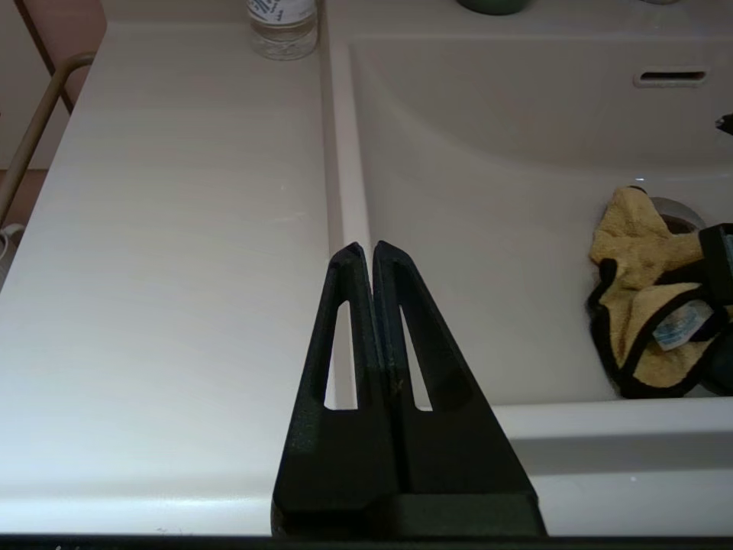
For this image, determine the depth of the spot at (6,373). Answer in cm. 25.0 centimetres
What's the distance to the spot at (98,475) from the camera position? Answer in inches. 8.9 inches
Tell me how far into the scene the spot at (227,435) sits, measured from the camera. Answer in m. 0.248 metres
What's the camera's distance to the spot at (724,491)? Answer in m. 0.281 metres
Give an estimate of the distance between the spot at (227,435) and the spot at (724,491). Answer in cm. 27.0 centimetres
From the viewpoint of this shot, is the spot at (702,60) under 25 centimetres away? nope
